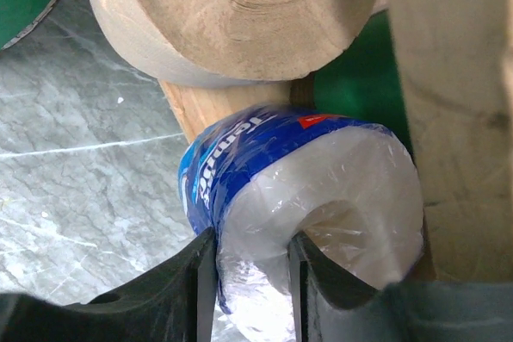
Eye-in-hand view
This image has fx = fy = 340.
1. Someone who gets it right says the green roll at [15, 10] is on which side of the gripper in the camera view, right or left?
left
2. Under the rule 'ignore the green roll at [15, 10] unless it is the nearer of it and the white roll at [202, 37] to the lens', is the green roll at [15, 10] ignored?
yes
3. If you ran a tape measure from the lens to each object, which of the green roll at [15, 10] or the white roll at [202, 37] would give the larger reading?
the green roll
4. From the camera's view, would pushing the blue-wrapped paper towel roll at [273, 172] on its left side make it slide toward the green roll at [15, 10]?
no
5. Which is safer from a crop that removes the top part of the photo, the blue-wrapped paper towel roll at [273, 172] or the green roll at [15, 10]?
the blue-wrapped paper towel roll
